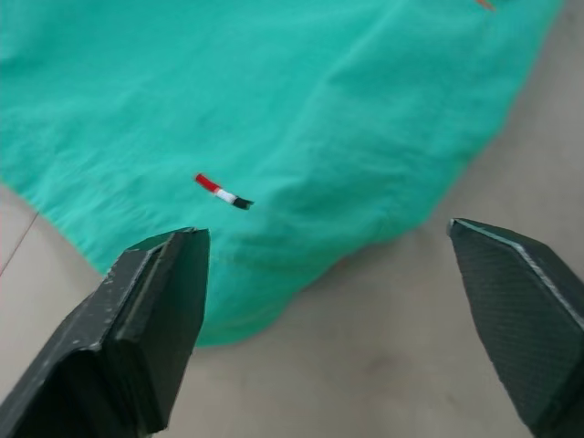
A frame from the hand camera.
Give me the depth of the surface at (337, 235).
11.1 centimeters
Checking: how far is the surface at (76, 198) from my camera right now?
16.0 centimeters
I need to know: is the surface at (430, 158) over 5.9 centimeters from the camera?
Yes
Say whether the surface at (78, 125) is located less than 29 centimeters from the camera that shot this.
Yes
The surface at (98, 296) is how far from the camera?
6.2 centimeters
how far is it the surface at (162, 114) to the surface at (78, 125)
4.7 centimeters
